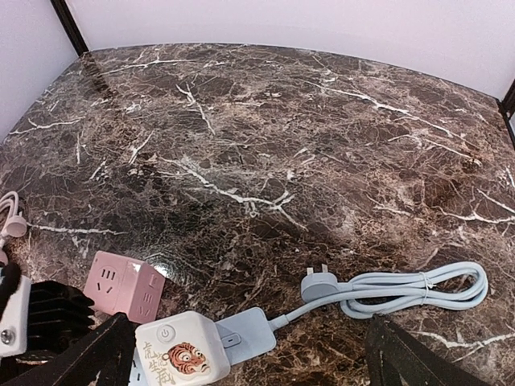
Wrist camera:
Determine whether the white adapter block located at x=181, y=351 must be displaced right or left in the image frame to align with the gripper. right
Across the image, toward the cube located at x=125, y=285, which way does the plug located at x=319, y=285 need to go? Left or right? left
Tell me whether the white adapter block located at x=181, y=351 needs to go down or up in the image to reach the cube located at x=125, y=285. up
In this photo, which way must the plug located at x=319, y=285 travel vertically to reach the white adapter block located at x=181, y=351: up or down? down
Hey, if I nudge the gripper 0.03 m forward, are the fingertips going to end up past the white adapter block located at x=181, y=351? no
